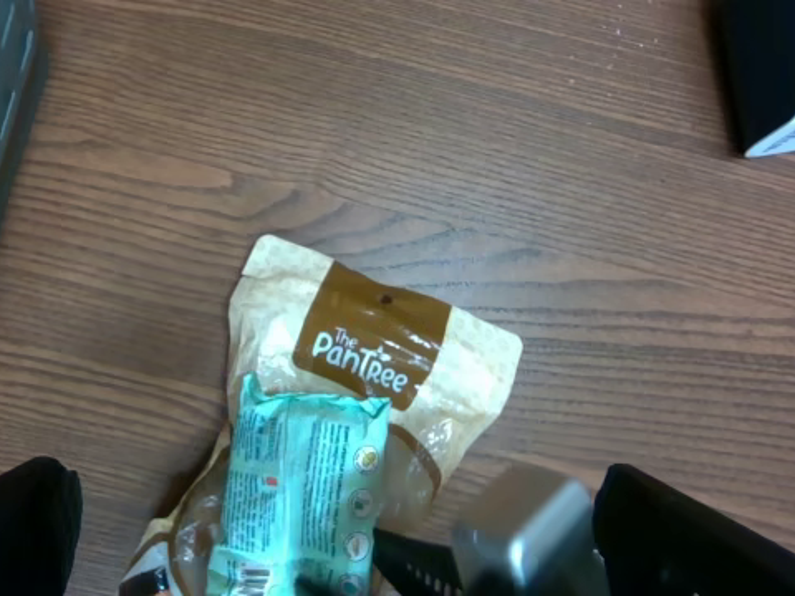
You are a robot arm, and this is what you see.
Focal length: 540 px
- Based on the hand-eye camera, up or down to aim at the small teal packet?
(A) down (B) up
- (A) down
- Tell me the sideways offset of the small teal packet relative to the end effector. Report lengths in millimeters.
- left 11 millimetres
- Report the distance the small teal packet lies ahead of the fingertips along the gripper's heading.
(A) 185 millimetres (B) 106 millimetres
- (B) 106 millimetres
